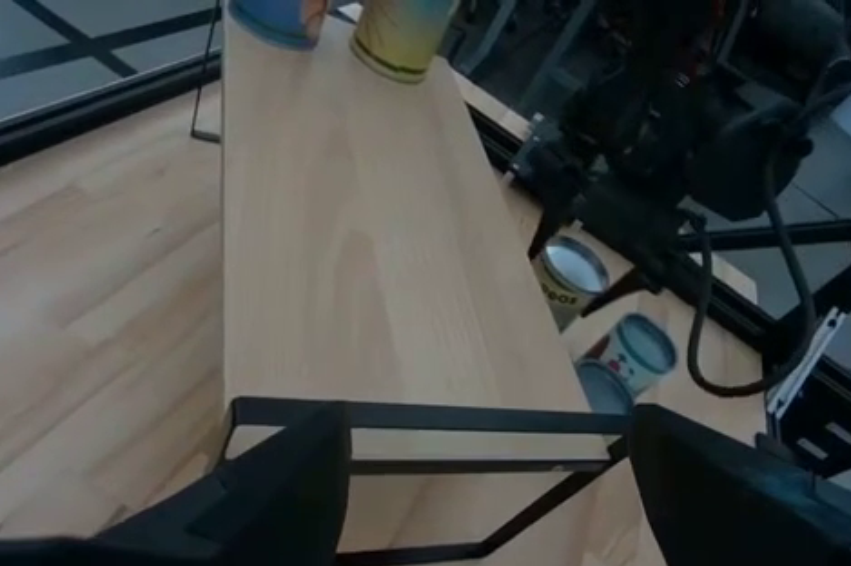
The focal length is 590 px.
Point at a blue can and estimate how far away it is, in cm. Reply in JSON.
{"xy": [300, 29], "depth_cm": 41.3}
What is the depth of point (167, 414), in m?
0.371
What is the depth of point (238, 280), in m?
0.273
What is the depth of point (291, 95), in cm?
38.7
